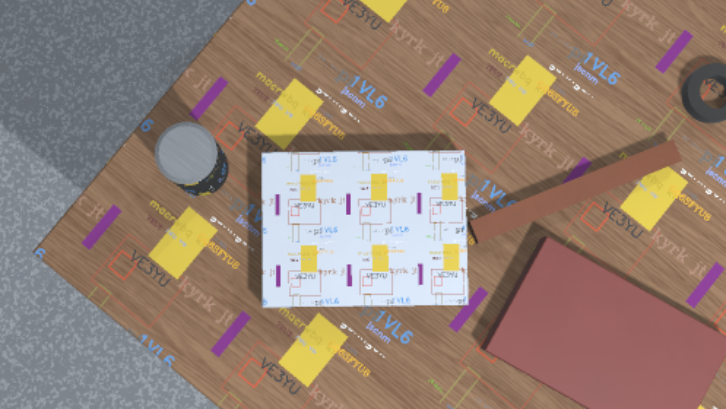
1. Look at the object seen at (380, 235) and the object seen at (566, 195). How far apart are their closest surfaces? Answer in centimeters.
Approximately 0.6 centimetres
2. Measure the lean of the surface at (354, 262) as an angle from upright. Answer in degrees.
Approximately 90°
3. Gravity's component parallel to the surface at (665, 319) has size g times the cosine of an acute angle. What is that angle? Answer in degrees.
Approximately 90°
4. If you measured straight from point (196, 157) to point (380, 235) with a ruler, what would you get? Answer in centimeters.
Approximately 19.6 centimetres
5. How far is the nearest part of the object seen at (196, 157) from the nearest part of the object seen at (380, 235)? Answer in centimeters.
Approximately 3.3 centimetres
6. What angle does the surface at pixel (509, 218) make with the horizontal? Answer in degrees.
Approximately 0°
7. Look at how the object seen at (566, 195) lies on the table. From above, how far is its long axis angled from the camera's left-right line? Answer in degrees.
Approximately 22°
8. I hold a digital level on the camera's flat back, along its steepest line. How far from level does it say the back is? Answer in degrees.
Approximately 5°
